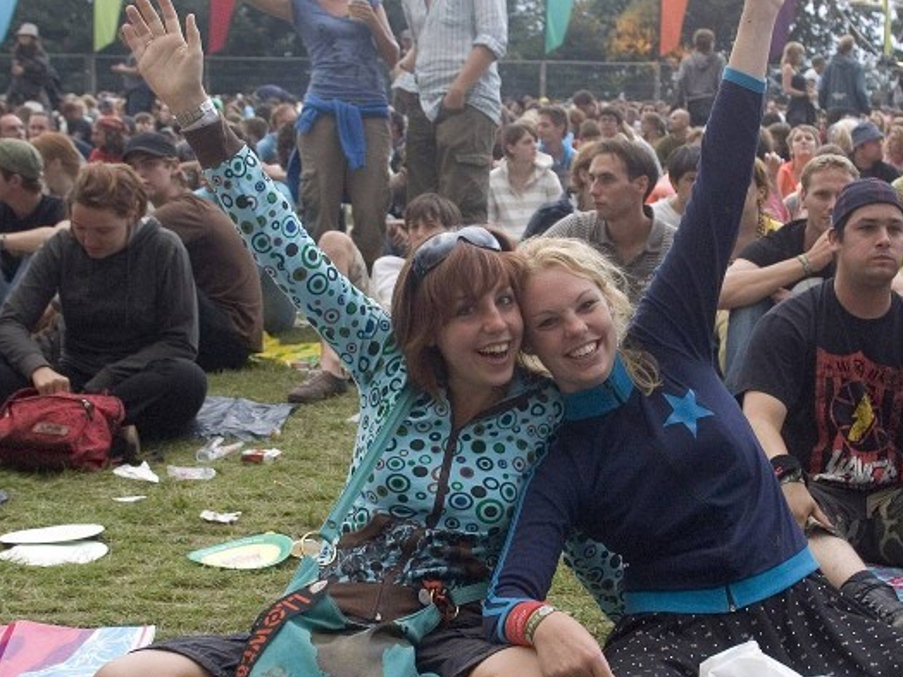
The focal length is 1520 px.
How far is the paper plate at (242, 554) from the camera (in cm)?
533.2
